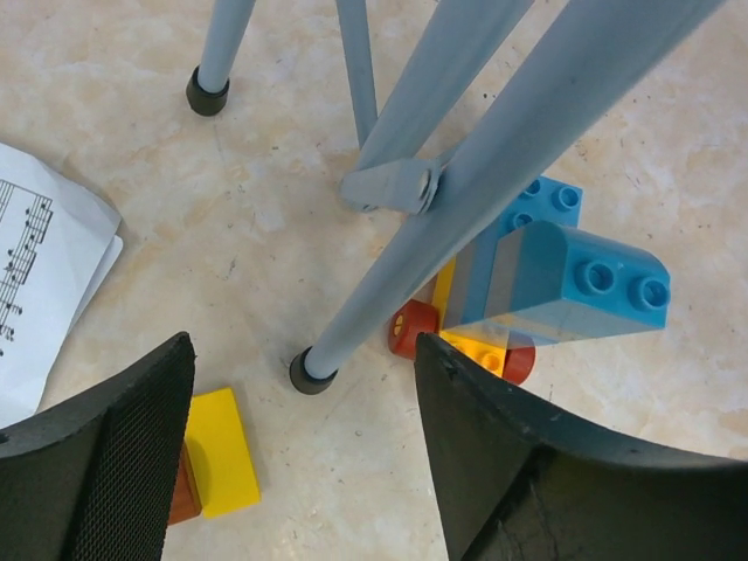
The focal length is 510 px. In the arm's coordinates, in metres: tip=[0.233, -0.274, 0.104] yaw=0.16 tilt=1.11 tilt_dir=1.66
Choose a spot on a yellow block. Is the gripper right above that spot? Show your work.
Yellow block: at (215, 435)
Going straight down, the gripper lands at: (278, 367)
Gap right in the image ≈ -0.028 m
Gap up in the image ≈ -0.030 m
Image right, in the arm's axes = (cos(yaw), sin(yaw)) = (cos(0.16), sin(0.16)) = (0.987, 0.159)
Image up, in the arm's axes = (-sin(yaw), cos(yaw)) = (-0.159, 0.987)
Move = gap right × image right + gap up × image up = -0.028 × (0.987, 0.159) + (-0.030) × (-0.159, 0.987) = (-0.023, -0.034) m
Target = tip + move = (0.233, -0.274) + (-0.023, -0.034) = (0.210, -0.308) m
Distance to move = √((-0.023)² + (-0.034)²) = 0.041 m
Lined up (within 0.02 m)? 0.041 ≥ 0.02, so no
